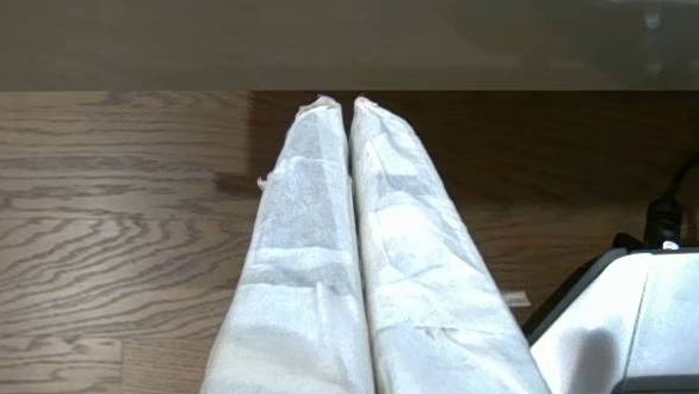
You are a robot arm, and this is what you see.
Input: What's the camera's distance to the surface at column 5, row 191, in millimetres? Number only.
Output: 842
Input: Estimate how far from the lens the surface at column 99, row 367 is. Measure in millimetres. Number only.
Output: 814
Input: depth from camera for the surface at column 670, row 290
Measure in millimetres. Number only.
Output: 603
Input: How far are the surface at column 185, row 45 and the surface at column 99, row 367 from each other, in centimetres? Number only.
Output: 51.9
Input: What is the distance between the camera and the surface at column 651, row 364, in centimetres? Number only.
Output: 59.6
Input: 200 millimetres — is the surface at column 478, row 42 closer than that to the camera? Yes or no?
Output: No.
